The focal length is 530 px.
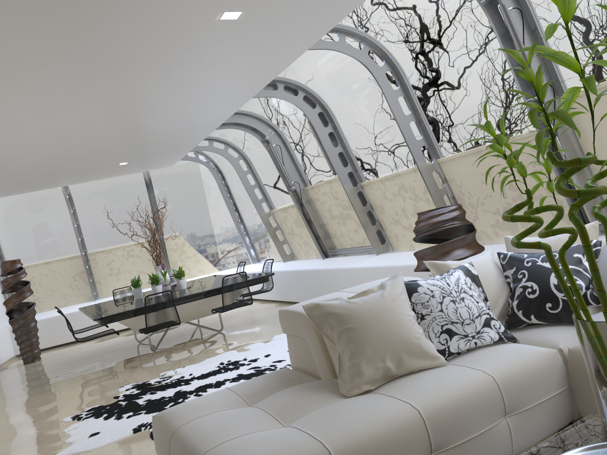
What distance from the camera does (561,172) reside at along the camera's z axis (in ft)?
14.4

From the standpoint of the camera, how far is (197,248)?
11.4m

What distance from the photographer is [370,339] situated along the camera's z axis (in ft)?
8.74

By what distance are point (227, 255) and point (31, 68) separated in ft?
26.1

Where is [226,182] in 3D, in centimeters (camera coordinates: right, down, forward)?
(-162, -95, 1112)

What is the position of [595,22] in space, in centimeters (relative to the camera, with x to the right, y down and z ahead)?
(215, -151, 387)

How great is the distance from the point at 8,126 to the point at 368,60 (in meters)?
3.66

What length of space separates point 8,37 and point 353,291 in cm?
274

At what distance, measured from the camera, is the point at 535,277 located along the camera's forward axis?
10.00 ft

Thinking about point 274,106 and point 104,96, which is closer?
point 104,96

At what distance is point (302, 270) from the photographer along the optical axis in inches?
343

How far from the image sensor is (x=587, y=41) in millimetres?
3975

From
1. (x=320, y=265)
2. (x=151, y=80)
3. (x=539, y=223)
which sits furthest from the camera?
(x=320, y=265)

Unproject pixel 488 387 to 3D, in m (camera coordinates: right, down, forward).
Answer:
(0.86, 0.74, 2.45)

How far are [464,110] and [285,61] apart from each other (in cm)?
183

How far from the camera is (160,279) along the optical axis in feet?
26.4

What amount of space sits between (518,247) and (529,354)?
1.43 meters

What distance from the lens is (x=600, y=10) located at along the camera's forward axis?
3.81 m

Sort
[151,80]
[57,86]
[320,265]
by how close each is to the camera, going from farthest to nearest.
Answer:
1. [320,265]
2. [151,80]
3. [57,86]

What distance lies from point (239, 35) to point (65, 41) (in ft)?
4.16

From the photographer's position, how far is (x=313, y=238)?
8.50 m

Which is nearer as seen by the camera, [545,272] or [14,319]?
[545,272]

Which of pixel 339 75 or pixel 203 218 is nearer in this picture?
pixel 339 75
